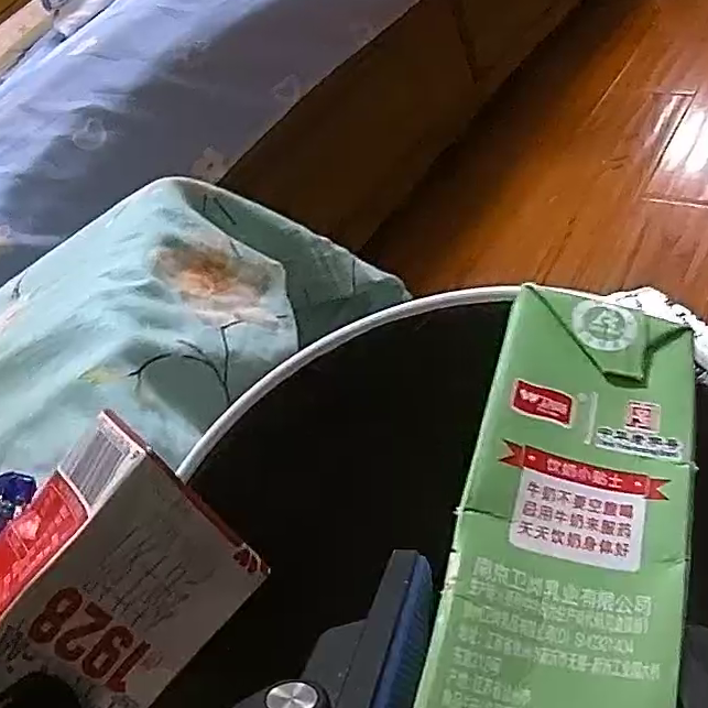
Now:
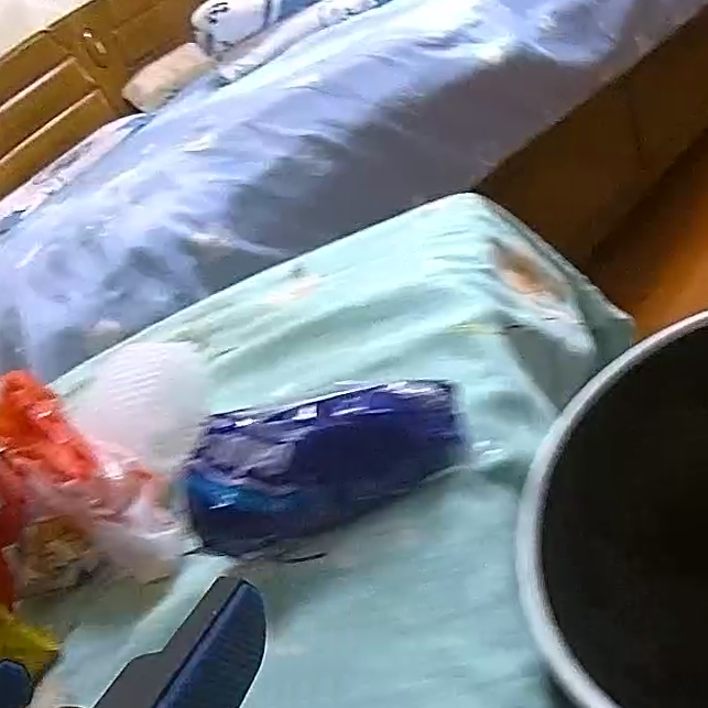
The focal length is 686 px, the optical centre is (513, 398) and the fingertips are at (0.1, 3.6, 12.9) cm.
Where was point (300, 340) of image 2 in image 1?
out of view
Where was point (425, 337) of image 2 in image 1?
[63, 388]
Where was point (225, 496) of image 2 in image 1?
out of view
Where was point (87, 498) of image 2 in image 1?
out of view
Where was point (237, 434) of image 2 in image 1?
out of view
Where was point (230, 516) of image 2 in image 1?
out of view
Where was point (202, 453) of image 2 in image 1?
out of view
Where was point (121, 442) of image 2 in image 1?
out of view
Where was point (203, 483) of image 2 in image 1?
out of view
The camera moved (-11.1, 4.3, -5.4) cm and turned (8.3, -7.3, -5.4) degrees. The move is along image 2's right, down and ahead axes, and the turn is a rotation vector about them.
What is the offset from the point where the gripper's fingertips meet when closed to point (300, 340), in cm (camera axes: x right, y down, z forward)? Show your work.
Same point in image 1: out of view, so can't triangulate
Estimated depth ≈ 35.2 cm
Right of the camera ≈ -11.4 cm
Down from the camera ≈ -3.1 cm
From the fingertips = (right, down, depth) − fingertips = (-11.4, -3.1, 35.2) − (0.1, 3.6, 12.9) = (-11.5, -6.7, 22.3) cm
Would the fingertips close on that exact spot? no
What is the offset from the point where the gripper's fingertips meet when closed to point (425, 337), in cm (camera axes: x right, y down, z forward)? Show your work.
Same point in image 1: (63, 388)
Lens distortion: too large to triangulate
Estimated depth ≈ 30.8 cm
Right of the camera = (x − centre x) × depth / focal length = (425 − 513) × 30.8 / 686 = -4.0 cm
Down from the camera = (y − centre y) × depth / focal length = (337 − 398) × 30.8 / 686 = -2.7 cm
From the fingertips = (right, down, depth) − fingertips = (-4.0, -2.7, 30.8) − (0.1, 3.6, 12.9) = (-4.1, -6.3, 17.9) cm
Would the fingertips close on that exact spot? no
